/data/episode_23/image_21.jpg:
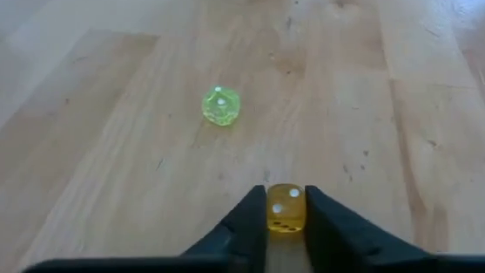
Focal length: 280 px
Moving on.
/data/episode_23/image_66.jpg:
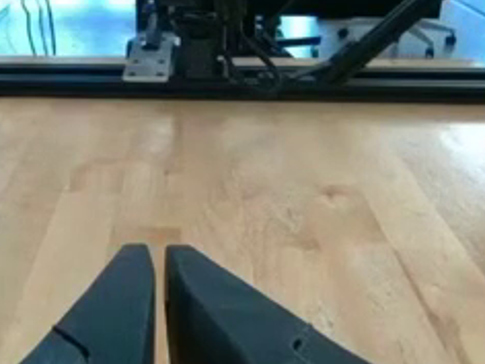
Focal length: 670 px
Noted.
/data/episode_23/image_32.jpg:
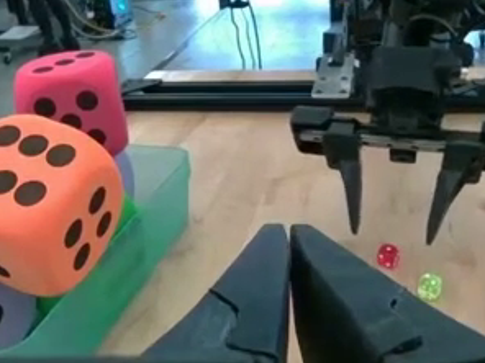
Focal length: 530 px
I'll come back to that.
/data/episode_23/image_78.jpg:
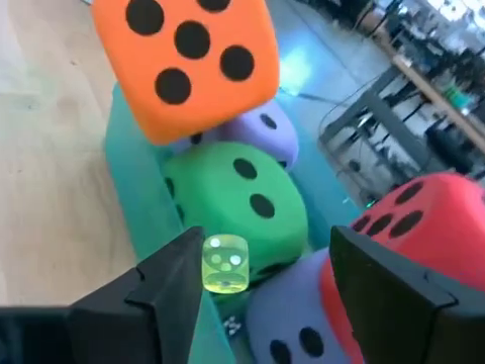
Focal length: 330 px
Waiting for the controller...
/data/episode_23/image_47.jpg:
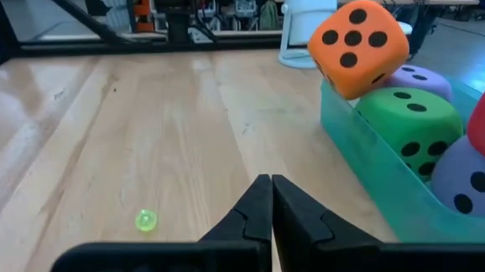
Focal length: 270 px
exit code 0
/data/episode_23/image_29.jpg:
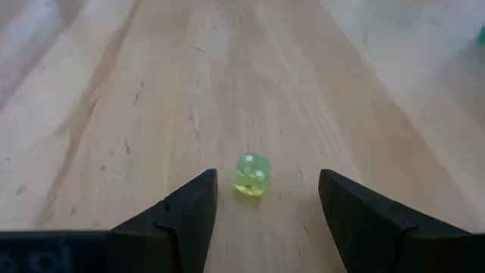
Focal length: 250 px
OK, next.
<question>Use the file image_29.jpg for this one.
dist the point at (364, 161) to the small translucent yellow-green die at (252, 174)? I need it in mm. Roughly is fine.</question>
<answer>~64 millimeters</answer>
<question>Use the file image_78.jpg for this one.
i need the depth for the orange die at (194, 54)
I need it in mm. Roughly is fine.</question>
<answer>~147 millimeters</answer>
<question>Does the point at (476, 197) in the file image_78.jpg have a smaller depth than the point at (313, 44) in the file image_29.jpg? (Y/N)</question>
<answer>Y</answer>
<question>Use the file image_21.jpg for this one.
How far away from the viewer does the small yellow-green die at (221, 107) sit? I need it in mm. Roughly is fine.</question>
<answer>~113 millimeters</answer>
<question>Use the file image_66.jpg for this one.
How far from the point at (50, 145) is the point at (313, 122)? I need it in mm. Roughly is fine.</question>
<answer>~266 millimeters</answer>
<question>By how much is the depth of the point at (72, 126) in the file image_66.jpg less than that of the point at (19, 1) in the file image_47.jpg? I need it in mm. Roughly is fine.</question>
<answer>2641 millimeters</answer>
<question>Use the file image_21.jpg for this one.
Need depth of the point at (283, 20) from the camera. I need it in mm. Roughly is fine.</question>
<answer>~145 millimeters</answer>
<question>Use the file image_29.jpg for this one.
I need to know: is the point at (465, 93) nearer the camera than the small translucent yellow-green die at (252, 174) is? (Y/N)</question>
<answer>N</answer>
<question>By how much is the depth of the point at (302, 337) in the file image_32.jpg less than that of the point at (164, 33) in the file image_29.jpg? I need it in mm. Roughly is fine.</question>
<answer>103 millimeters</answer>
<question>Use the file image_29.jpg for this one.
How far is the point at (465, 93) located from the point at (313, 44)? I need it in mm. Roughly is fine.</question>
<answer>~115 millimeters</answer>
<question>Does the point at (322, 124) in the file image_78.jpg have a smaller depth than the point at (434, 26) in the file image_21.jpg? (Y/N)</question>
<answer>N</answer>
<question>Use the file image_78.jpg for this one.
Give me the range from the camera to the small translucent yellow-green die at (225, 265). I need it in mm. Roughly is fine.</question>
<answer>~104 millimeters</answer>
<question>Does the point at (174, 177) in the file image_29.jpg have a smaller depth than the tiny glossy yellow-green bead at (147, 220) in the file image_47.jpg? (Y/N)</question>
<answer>Y</answer>
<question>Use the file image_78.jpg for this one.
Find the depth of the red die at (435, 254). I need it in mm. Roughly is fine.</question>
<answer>~123 millimeters</answer>
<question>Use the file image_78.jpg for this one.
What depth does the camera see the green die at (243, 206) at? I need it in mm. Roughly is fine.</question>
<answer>~177 millimeters</answer>
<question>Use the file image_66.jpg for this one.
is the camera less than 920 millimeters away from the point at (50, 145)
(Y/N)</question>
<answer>Y</answer>
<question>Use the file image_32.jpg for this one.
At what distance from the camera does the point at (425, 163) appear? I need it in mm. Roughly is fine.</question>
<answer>~572 millimeters</answer>
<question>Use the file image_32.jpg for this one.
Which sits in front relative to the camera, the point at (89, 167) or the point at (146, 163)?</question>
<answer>the point at (89, 167)</answer>
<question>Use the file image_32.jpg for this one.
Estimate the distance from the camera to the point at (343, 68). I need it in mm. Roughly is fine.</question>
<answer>~779 millimeters</answer>
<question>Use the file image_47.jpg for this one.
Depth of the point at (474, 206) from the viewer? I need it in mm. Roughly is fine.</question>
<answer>~220 millimeters</answer>
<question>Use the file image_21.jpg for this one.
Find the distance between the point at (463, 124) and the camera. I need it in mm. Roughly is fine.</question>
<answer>~107 millimeters</answer>
